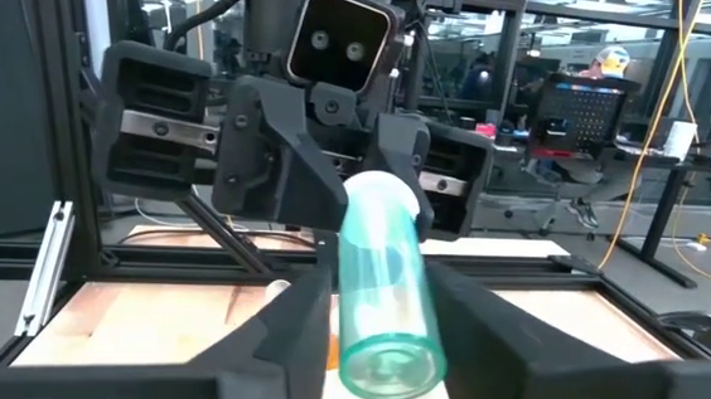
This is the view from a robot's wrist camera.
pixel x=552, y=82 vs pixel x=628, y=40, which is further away Pixel x=628, y=40.
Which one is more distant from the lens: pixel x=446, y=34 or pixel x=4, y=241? Pixel x=446, y=34.
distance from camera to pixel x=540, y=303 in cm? 57 cm.
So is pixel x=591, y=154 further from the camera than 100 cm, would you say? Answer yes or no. Yes.
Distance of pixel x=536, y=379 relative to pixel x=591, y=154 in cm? 258 cm.
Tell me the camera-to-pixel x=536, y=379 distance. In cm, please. 6 cm.
